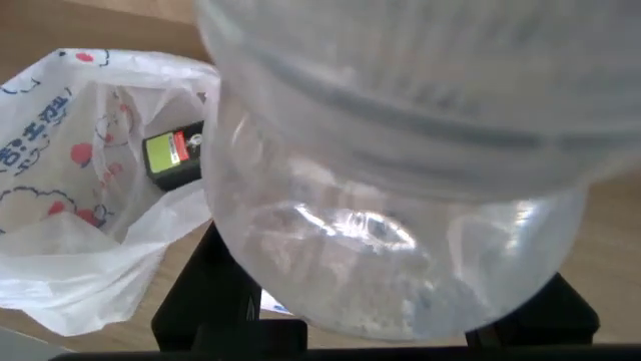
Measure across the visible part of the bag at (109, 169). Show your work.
Real span ≈ 27.5 cm
Opposite edges: (109, 50), (109, 322)
Apparent span = 322 − 50 = 272 px
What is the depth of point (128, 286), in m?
0.324
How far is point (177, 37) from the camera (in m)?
0.565
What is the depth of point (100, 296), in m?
0.306
